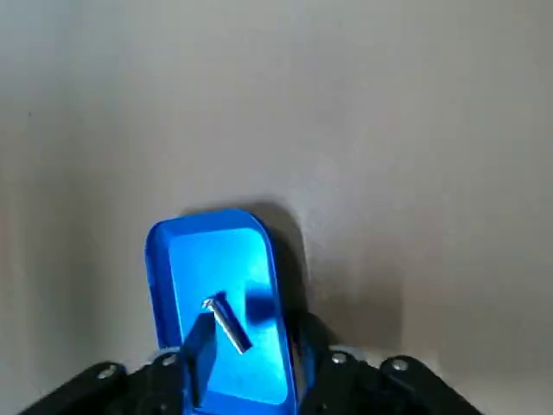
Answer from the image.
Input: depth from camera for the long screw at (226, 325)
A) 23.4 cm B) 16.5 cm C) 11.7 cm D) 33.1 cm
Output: B)
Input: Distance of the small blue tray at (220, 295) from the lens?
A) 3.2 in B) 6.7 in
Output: B)
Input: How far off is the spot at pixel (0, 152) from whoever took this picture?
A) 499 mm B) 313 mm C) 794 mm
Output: B)
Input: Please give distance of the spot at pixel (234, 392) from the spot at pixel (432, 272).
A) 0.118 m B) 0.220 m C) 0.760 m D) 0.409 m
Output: A)
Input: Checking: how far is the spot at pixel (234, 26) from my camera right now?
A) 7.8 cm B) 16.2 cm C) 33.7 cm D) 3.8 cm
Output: B)
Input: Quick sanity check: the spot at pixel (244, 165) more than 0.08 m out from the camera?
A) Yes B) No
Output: A)
